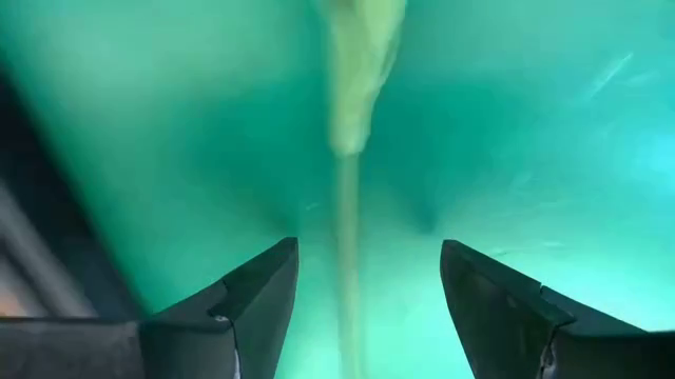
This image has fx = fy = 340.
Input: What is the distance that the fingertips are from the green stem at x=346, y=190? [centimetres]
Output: Approximately 2.2 centimetres.
